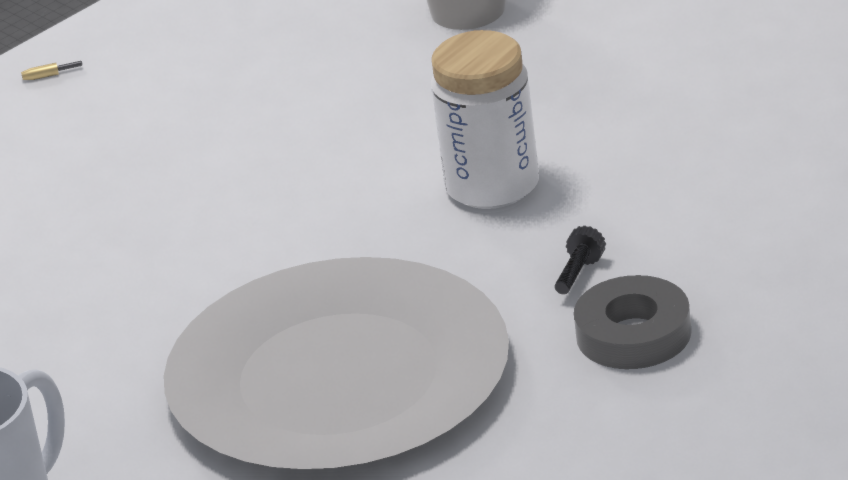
Measured from the camera, the jar at x=484, y=119 is 2.09 meters away.
The range from the camera to the plate at x=336, y=363 is 2.01 meters.
The camera depth at pixel x=317, y=464 is 1.91 meters.
The estimated depth of the bolt at x=581, y=253 from the camera is 2.06 meters.
The camera sees pixel x=485, y=37 at a depth of 2.11 meters.
